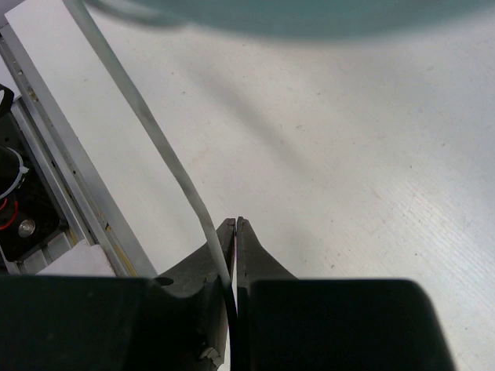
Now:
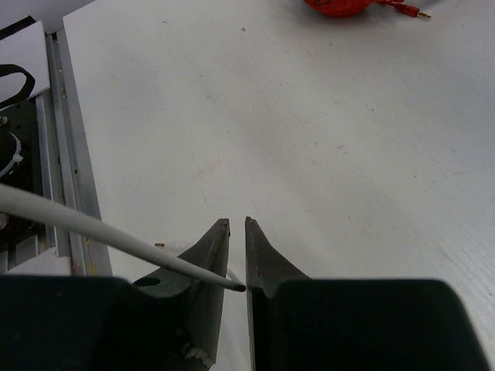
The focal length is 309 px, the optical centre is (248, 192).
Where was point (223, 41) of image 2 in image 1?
[184, 36]
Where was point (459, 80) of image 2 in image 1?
[378, 64]
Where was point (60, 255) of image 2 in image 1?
[90, 244]
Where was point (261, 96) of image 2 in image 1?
[230, 88]
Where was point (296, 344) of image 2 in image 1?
on the gripper
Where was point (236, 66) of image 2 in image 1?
[202, 61]
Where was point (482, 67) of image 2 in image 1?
[393, 52]
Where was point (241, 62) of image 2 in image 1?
[205, 57]
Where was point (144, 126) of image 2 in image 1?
[132, 125]
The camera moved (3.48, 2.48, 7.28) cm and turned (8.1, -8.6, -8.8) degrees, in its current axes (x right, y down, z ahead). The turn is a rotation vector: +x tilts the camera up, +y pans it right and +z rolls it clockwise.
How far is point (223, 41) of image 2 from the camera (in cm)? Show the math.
Same point in image 1: (184, 36)
Lens distortion: small
Without the rotation = (184, 36) rotated by (-8.1, 8.6, 8.8) degrees = (253, 85)
Shift in y = 85 − 41 = 44 px
Pixels from centre = 85 − 192 = -107 px
Depth = (focal length × move down − pixels from centre × move ahead) ÷ shift = (309 × 2.48 − (-107) × 7.28) ÷ 44 = (766.32 − (-778.96)) ÷ 44 = 1545.28 ÷ 44 = 35.1 cm
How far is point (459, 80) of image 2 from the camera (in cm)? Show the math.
Same point in image 1: (378, 64)
Lens distortion: small
Without the rotation = (378, 64) rotated by (-8.1, 8.6, 8.8) degrees = (445, 130)
Shift in y = 130 − 80 = 50 px
Pixels from centre = 130 − 192 = -62 px
Depth = (focal length × move down − pixels from centre × move ahead) ÷ shift = (309 × 2.48 − (-62) × 7.28) ÷ 50 = (766.32 − (-451.36)) ÷ 50 = 1217.68 ÷ 50 = 24.4 cm
